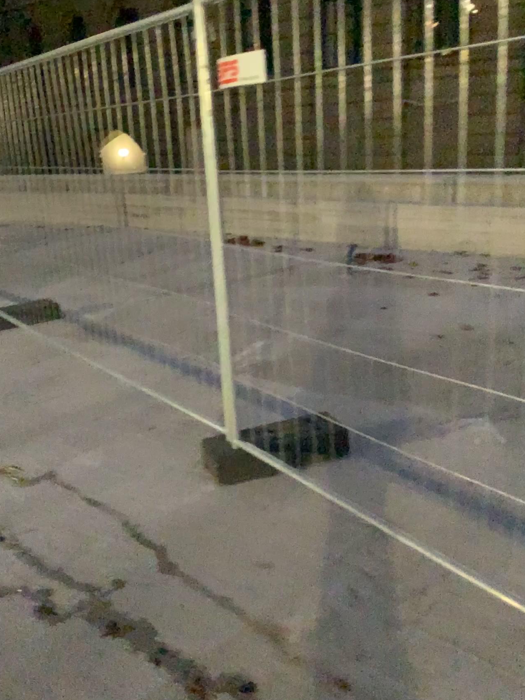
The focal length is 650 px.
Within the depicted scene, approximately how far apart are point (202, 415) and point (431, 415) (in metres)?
1.23

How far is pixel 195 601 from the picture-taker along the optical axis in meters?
2.18

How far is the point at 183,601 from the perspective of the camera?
7.18 feet

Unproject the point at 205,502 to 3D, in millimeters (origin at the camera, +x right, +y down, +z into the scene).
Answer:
(-242, 645, 2786)

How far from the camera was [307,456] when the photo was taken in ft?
8.79

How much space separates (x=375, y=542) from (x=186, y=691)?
2.91 ft

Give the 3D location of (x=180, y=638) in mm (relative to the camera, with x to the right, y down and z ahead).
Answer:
(-251, 884, 2026)

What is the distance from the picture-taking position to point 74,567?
2.40 m

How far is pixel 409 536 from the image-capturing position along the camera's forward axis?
2407 millimetres

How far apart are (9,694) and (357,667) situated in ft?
3.21

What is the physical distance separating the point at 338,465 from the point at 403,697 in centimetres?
92

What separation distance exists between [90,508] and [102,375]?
5.38ft

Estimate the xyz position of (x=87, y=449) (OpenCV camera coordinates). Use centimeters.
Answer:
(-88, 50, 332)

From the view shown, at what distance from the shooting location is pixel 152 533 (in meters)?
2.58

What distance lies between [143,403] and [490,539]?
213 cm

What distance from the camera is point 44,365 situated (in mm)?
4570

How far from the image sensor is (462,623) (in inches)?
78.5

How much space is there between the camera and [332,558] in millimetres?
2350
